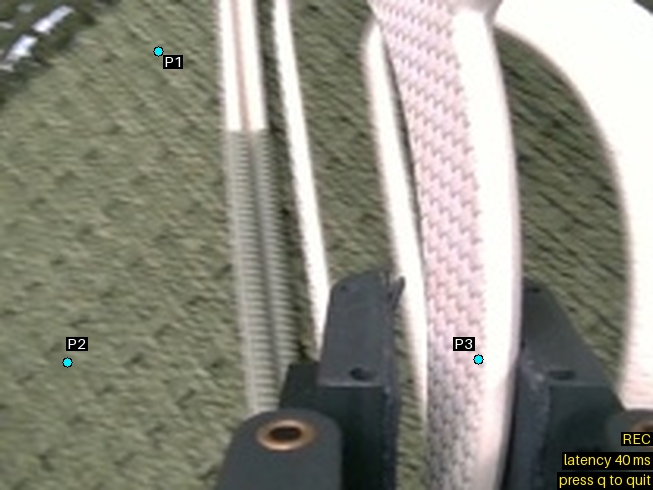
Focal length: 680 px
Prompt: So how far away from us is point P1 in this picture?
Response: About 0.269 m

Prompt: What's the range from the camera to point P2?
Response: About 0.227 m

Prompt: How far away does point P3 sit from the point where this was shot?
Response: About 0.078 m

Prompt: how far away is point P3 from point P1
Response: About 0.224 m

